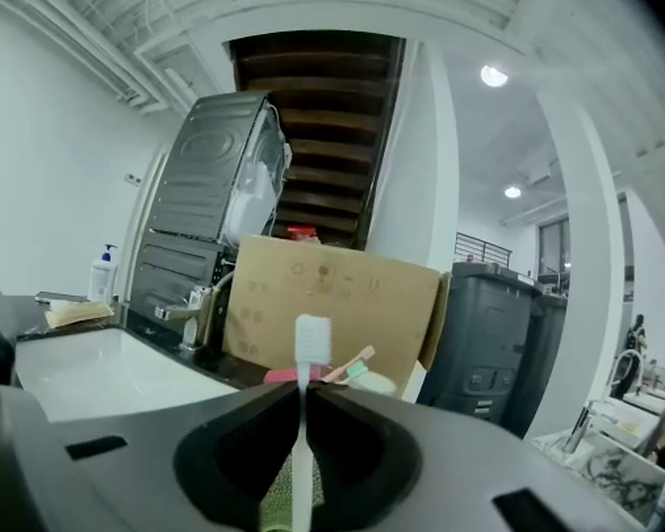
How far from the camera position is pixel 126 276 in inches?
65.03

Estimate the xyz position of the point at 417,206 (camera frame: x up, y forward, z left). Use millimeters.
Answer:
(268, 873, -385)

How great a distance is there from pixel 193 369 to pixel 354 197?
2.03 meters

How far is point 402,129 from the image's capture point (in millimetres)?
1379

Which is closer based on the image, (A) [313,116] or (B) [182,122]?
(A) [313,116]

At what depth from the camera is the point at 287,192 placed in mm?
2061

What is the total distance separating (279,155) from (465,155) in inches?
180.20

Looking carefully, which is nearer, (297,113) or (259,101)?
(259,101)

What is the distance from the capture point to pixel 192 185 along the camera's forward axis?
2.434 ft

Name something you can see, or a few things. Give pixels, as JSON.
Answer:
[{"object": "toothbrush", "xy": [312, 340]}]

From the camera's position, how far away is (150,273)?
0.70m

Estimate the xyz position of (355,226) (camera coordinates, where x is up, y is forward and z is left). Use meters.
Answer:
(0.443, 2.239, -0.262)

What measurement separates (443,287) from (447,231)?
0.944 ft

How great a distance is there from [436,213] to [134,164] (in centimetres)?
283.9

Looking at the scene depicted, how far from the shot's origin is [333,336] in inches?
17.98

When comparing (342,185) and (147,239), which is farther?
(342,185)

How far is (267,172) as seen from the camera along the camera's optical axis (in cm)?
93.7

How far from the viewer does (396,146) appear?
159.3cm
